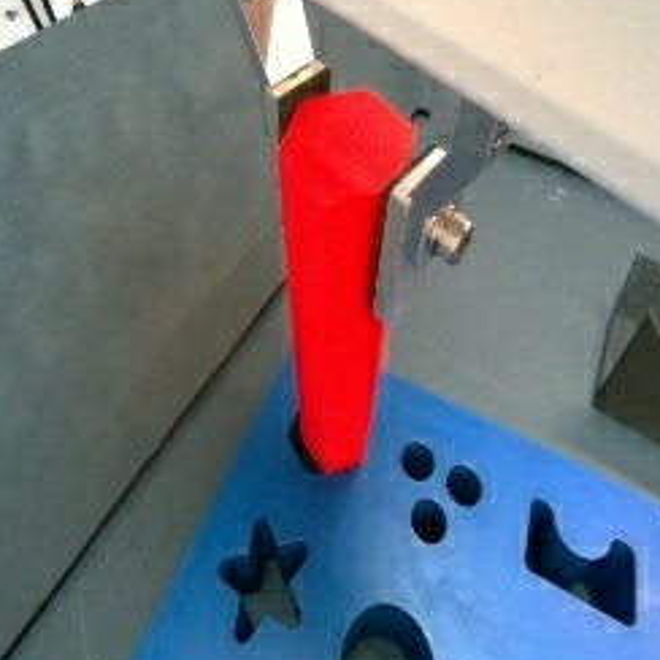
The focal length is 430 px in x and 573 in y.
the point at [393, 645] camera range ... 23 centimetres
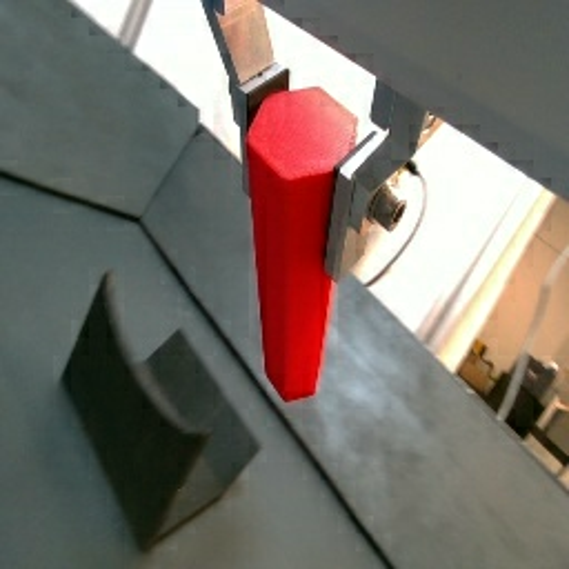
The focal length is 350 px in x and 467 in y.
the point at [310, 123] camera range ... 13 centimetres
